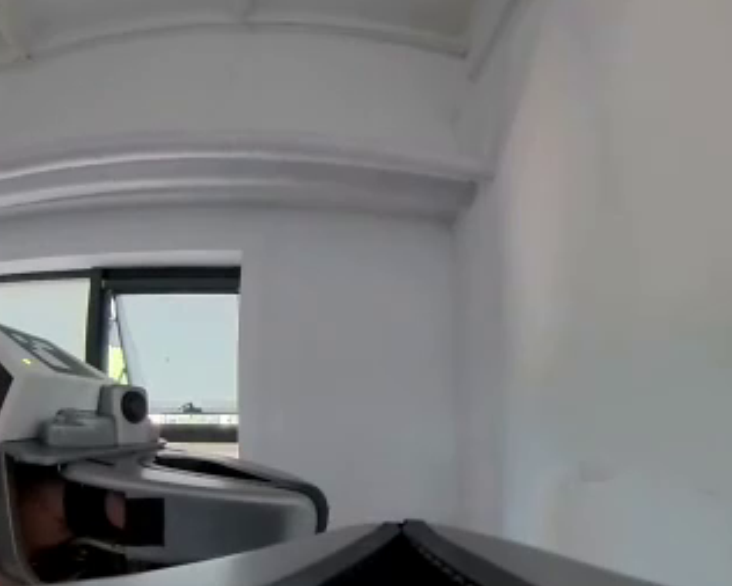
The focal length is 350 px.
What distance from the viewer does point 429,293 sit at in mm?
1777

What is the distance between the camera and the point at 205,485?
0.382ft

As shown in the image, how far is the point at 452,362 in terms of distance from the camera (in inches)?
67.60

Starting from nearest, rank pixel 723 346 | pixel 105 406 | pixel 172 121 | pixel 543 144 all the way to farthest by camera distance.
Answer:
pixel 105 406, pixel 723 346, pixel 543 144, pixel 172 121

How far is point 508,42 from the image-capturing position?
1291 mm

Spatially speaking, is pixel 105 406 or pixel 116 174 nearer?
pixel 105 406

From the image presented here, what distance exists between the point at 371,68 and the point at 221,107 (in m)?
0.848

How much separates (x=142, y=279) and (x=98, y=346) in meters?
0.454

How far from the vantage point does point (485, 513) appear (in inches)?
48.34

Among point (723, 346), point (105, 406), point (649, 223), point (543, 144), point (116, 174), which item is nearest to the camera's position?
point (105, 406)

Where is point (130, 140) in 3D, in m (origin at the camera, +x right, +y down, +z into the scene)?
(-0.907, -0.610, 1.235)

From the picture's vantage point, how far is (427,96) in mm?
1916

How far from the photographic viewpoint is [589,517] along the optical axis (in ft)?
1.062

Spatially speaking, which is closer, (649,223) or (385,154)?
(649,223)

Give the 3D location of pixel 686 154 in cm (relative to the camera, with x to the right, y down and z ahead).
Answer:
(59.3, -29.5, 50.4)

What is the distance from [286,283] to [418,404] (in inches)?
34.36

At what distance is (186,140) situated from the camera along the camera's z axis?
1259 millimetres

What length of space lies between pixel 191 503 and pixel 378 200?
5.478 ft

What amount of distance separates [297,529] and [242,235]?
5.735 ft

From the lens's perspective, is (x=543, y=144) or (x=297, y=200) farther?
(x=297, y=200)

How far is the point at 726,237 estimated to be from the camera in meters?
0.422

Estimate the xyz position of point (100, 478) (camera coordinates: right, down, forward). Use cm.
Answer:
(-10.6, 6.7, 11.0)

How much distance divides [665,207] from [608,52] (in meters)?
0.474
